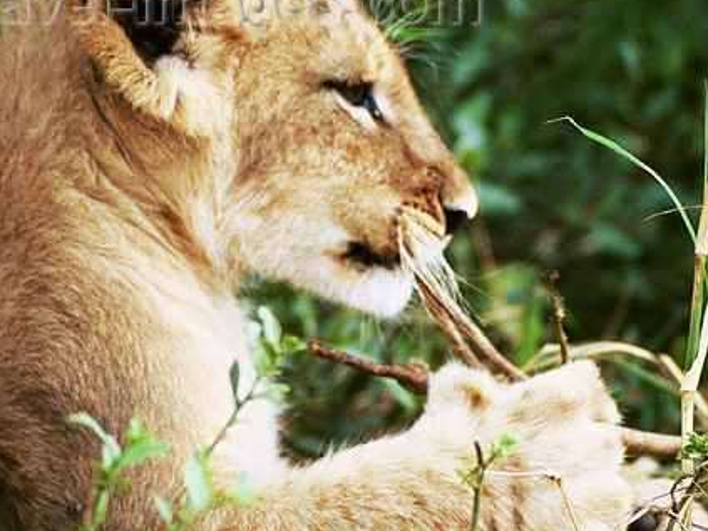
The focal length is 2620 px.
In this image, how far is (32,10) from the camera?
20.0ft

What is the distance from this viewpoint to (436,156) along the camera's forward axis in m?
6.39

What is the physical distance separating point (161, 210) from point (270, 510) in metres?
0.90

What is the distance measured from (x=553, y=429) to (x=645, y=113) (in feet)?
14.4

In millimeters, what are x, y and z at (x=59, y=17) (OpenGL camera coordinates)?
(-659, 554, -5870)

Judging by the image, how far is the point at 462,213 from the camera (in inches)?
253

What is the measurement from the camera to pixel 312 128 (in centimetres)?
606

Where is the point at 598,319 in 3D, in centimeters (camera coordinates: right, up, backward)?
(89, -19, -950)

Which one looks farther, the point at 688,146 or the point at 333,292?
the point at 688,146

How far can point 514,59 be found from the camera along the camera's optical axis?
34.1 feet

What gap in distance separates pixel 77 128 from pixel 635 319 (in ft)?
13.9

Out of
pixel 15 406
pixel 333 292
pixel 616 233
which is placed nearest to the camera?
pixel 15 406

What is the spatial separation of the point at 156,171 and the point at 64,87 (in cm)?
29

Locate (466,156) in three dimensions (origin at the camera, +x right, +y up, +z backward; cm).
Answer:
(35, 34, -823)

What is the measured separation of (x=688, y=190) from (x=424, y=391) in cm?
375

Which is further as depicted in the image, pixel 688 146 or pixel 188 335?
pixel 688 146

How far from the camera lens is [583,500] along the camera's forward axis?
5.34 m

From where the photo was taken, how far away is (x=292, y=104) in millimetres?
6055

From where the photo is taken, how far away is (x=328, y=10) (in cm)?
633

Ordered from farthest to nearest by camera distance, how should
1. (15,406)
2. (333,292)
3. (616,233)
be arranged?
(616,233)
(333,292)
(15,406)

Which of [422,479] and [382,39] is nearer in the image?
[422,479]

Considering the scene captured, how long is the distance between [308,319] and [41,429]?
8.48 ft

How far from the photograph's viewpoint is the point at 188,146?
5.84 metres
